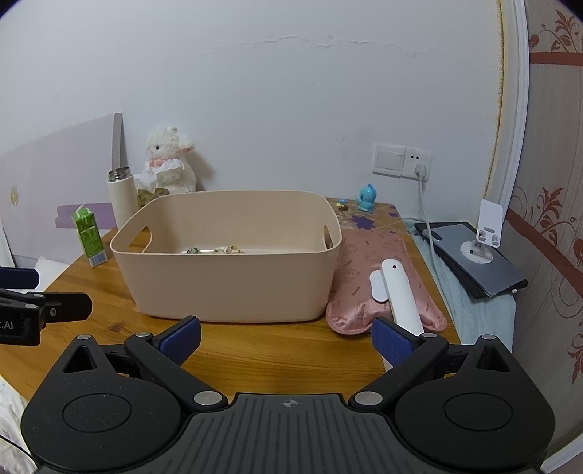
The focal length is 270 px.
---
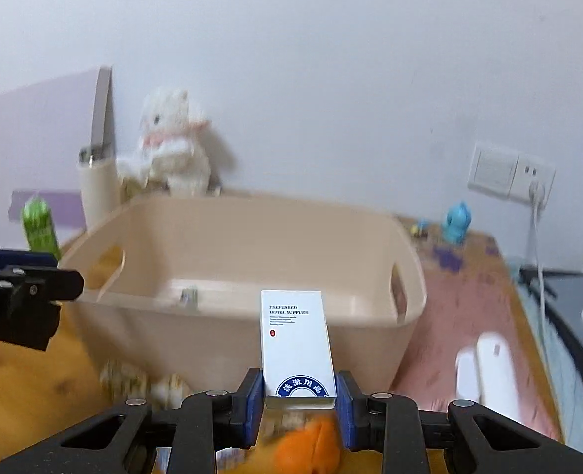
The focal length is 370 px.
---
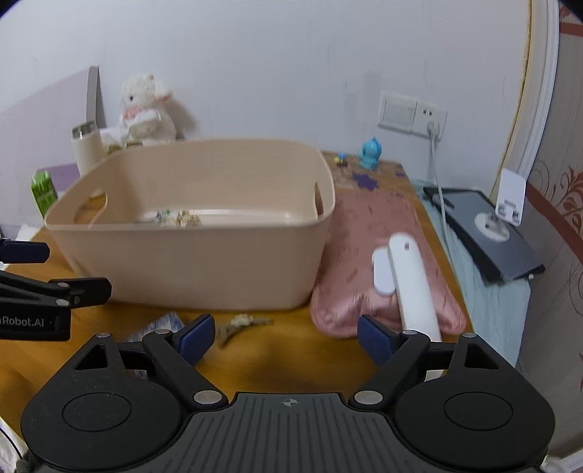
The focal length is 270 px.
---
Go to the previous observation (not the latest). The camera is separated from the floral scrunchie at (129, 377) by 25cm.
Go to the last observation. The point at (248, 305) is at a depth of 26cm.
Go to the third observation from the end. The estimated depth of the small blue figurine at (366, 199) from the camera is 67cm.
